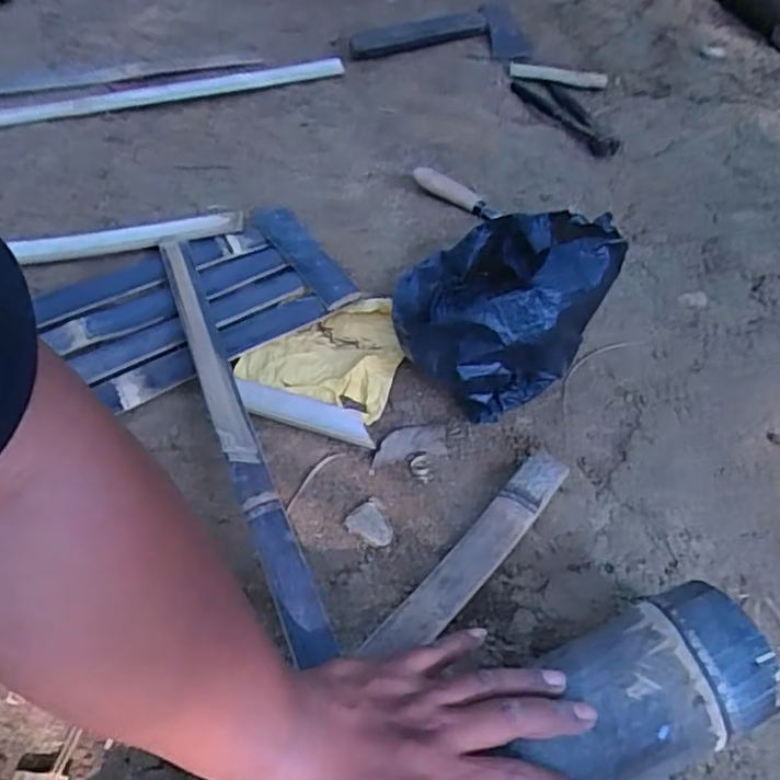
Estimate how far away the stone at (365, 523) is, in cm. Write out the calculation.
Edges: (356, 507), (382, 548)
Physical span ≈ 4.0 cm
Apparent span = √((382 - 356)² + (548 - 507)²) = 49 px
Focal length ≈ 690 px
Depth = focal length × physical span / apparent span = 690 × 4.0 / 49 = 56.3 cm
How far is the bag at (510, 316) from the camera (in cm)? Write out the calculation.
Edges: (418, 368), (622, 236)
Physical span ≈ 22.1 cm
Apparent span = √((622 - 418)² + (368 - 236)²) = 243 px
Depth = focal length × physical span / apparent span = 690 × 22.1 / 243 = 62.8 cm
